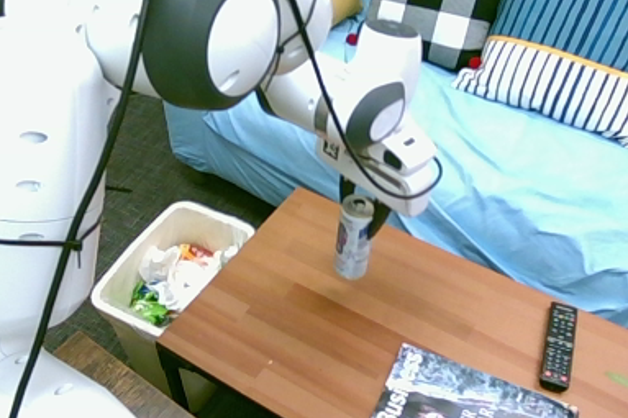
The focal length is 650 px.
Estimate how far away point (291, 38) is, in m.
0.556
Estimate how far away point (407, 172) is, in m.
0.874
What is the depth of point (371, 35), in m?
0.784
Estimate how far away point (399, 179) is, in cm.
90.3
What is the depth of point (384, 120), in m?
0.792
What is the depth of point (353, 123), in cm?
76.3
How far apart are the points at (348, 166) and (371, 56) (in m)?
0.226
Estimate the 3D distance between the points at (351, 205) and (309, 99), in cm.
29.5
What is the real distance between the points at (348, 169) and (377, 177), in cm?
5.9
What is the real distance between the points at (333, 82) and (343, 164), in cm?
22.8
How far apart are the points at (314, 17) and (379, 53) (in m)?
0.246
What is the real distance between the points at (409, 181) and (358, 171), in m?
0.103
